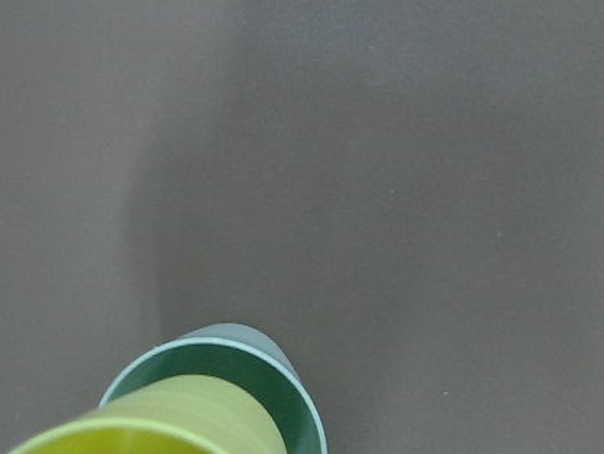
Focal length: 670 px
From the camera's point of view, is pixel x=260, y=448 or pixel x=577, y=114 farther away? pixel x=577, y=114
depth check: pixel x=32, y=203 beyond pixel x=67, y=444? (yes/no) yes
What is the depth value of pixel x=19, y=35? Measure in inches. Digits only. 11.6
